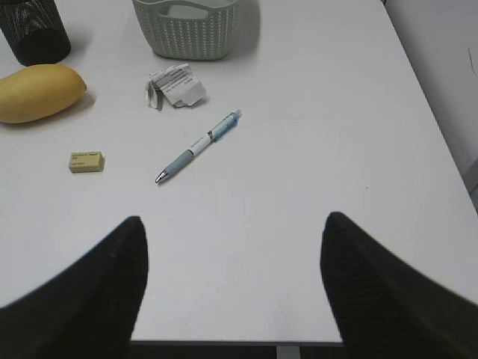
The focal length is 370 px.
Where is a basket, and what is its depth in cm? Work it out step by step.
Position in the image: (181, 29)
Opposite edges: (142, 29), (237, 29)
Apparent size = 237 − 142 = 95 px
Physical size ≈ 12.9 cm
Depth = focal length × physical size / apparent size = 370 × 12.9 / 95 = 50.2 cm
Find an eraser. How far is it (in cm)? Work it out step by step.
Position in the image: (82, 162)
Opposite edges: (85, 152), (86, 171)
Apparent size = √((86 − 85)² + (171 − 152)²) = 19 px
Physical size ≈ 2.2 cm
Depth = focal length × physical size / apparent size = 370 × 2.2 / 19 = 42.8 cm
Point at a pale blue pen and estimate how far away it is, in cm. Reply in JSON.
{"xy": [229, 123], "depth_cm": 45.0}
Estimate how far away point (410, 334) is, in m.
0.066
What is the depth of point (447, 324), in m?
0.063
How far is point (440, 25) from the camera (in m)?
0.573
